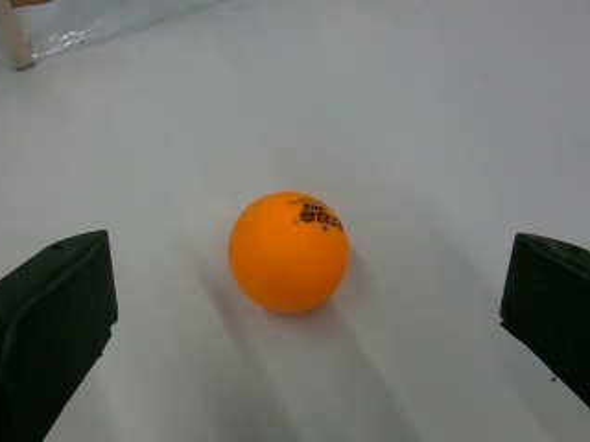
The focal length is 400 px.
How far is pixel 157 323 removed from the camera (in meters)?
0.140

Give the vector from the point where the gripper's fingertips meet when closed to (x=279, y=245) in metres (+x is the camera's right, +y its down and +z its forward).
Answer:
(-0.008, 0.001, 0.006)

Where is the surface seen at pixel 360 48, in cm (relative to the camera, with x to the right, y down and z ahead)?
(3.5, -9.2, 21.5)

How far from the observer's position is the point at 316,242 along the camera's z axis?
0.390 ft

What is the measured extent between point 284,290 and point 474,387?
0.247ft

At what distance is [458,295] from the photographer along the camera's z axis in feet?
0.505

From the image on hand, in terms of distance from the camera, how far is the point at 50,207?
15.8 cm

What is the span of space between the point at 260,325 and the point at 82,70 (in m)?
0.156

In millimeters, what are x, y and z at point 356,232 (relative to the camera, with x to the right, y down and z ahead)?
(25, 5, 163)

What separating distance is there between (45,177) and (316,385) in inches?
5.43

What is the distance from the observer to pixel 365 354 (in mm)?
141

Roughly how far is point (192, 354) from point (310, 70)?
14.7 cm

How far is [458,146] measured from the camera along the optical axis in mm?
189

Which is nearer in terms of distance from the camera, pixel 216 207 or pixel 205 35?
pixel 216 207

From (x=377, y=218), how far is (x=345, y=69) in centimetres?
8.8

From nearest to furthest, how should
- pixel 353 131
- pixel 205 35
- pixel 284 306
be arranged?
pixel 284 306, pixel 353 131, pixel 205 35

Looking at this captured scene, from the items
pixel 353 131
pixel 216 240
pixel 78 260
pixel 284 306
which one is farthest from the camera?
pixel 353 131

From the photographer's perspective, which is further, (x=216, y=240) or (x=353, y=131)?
(x=353, y=131)

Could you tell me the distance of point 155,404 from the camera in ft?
0.420

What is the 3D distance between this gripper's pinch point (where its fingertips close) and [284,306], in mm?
26

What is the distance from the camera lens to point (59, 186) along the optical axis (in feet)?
0.532

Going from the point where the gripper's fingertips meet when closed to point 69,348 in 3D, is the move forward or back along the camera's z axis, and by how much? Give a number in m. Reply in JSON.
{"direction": "back", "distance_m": 0.047}

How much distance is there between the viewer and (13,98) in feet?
0.599

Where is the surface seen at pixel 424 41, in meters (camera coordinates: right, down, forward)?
(0.071, -0.098, 0.222)

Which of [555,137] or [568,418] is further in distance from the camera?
[555,137]

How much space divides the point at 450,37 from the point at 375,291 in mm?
158

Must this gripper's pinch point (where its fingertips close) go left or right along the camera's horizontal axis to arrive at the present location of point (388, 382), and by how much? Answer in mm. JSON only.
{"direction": "right", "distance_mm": 29}
